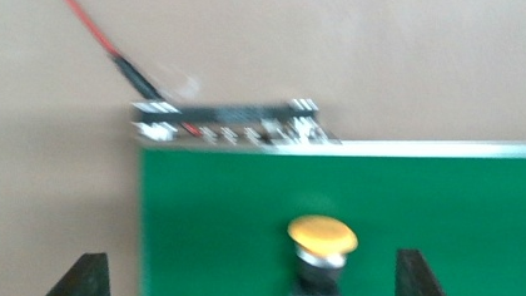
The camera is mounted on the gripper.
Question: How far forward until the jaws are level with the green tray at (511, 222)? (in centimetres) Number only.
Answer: 16.8

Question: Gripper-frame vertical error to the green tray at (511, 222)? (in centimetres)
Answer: down by 5.3

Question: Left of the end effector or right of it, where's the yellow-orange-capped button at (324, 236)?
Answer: right

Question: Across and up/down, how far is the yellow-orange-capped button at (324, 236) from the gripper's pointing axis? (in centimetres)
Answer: right by 3.5, down by 5.2

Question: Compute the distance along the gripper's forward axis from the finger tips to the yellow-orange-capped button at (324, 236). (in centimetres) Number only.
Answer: 14.4

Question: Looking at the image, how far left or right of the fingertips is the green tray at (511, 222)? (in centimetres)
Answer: right by 16.7

